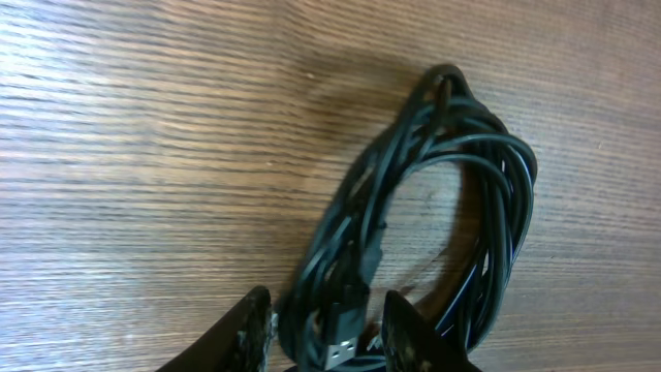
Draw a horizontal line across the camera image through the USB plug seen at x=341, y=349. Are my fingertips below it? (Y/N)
N.
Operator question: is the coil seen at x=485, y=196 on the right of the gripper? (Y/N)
Y.
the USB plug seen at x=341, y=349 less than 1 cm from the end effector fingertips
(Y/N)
N.
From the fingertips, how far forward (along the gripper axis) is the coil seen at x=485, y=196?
Roughly 2.0 in.
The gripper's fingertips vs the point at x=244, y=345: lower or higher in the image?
Higher.
